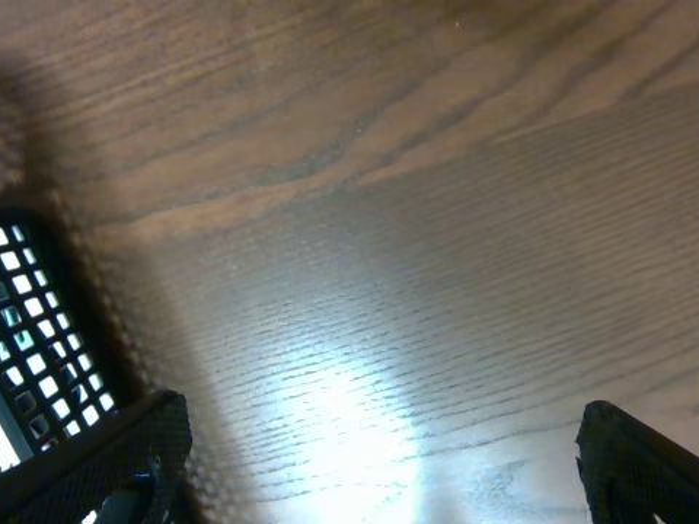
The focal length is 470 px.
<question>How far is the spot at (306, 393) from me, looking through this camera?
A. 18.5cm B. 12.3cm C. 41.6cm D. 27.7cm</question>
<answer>D</answer>
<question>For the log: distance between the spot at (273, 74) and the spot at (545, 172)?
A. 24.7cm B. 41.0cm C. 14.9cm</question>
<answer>C</answer>
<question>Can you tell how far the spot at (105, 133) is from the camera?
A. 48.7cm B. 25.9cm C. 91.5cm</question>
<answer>B</answer>
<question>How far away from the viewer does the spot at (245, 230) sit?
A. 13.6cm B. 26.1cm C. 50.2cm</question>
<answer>B</answer>
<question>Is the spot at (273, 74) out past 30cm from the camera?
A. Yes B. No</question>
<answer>B</answer>
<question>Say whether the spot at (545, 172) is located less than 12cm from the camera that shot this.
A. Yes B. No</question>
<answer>B</answer>
